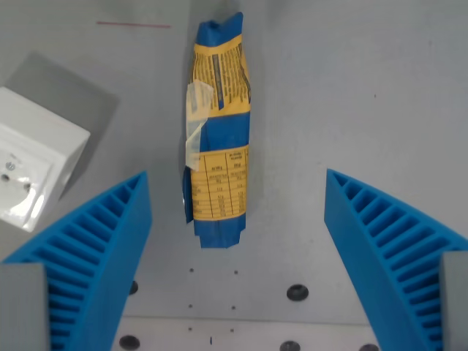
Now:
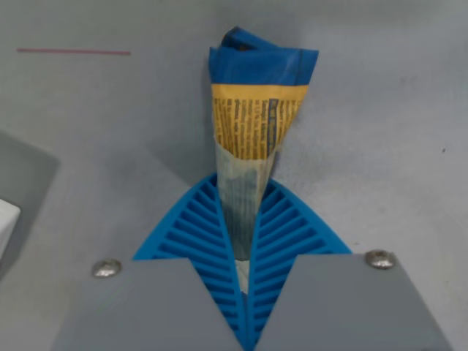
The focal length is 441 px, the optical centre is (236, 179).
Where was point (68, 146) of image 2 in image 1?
[125, 89]
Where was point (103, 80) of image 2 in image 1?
[150, 44]
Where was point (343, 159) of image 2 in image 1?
[308, 102]
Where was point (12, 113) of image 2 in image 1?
[89, 66]
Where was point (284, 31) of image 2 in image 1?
[269, 13]
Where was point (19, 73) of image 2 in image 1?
[96, 38]
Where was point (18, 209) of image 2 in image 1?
[89, 133]
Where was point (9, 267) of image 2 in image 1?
[79, 176]
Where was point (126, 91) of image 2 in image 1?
[165, 51]
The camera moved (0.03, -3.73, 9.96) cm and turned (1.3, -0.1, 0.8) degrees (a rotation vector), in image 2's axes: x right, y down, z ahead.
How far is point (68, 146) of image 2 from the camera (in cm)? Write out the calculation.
Same point in image 1: (125, 89)
Lens distortion: small
With the camera's turn undone = (125, 89) rotated by (-1.3, 0.1, -0.8) degrees = (125, 101)
Shift in x = 125 - 68 = 57 px
Pixels from centre = 125 - 236 = -111 px
Depth = (focal length * move right - pixels from centre * move ahead) / shift = (441 * 0.03 - (-111) * 9.96) / 57 = (13.23 - (-1105.56)) / 57 = 1118.79 / 57 = 19.6 cm
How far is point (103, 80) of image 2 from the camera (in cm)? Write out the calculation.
Same point in image 1: (150, 44)
Lens distortion: small
With the camera's turn undone = (150, 44) rotated by (-1.3, 0.1, -0.8) degrees = (150, 56)
Shift in x = 150 - 103 = 47 px
Pixels from centre = 150 - 236 = -86 px
Depth = (focal length * move right - pixels from centre * move ahead) / shift = (441 * 0.03 - (-86) * 9.96) / 47 = (13.23 - (-856.56)) / 47 = 869.79 / 47 = 18.5 cm
